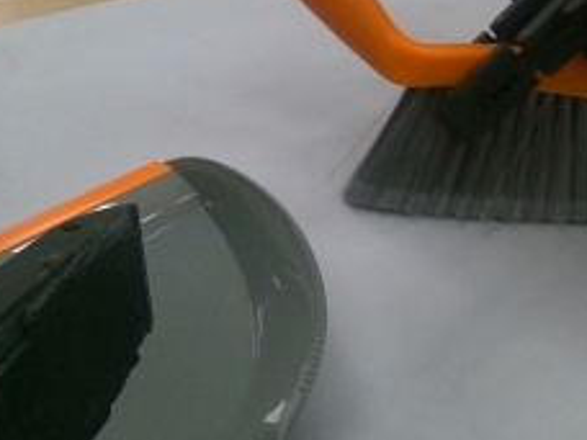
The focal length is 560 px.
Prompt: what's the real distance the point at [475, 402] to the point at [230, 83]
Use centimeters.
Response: 22.9 centimeters

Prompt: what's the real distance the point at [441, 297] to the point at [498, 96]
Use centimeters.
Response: 8.5 centimeters

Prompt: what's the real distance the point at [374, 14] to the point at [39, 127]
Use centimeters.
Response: 17.9 centimeters

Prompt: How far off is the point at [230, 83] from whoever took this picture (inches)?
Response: 13.3 inches

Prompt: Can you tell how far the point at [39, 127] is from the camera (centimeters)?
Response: 29.6 centimeters

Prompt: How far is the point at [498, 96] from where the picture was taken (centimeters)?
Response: 21.7 centimeters

